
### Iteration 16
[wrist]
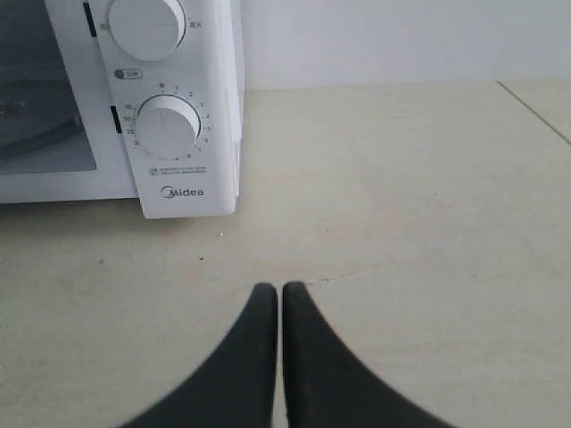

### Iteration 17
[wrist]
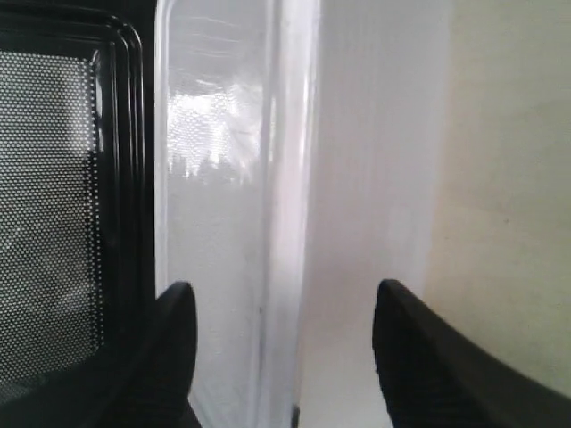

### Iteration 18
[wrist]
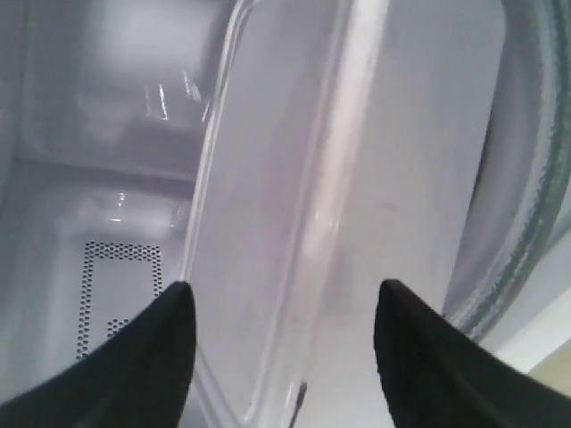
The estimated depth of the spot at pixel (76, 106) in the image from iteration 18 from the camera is 360 millimeters.
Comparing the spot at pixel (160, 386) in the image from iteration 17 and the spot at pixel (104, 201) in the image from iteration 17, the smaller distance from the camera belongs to the spot at pixel (160, 386) in the image from iteration 17.
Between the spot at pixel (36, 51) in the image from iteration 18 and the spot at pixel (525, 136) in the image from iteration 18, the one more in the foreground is the spot at pixel (525, 136) in the image from iteration 18.
